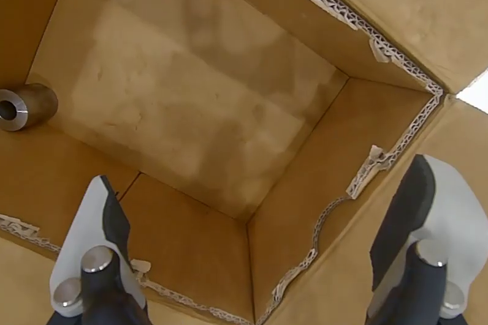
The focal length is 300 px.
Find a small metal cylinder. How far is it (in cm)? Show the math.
Position in the image: (18, 109)
Edge pixels: (19, 88), (25, 127)
Apparent size = sqrt((25 - 19)^2 + (127 - 88)^2) = 39 px
True size ≈ 3.7 cm
Depth = focal length * true size / apparent size = 300 * 3.7 / 39 = 28.5 cm
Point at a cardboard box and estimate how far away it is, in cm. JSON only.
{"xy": [252, 17], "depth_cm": 30.3}
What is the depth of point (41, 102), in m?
0.29
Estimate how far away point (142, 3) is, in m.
0.29
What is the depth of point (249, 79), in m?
0.32
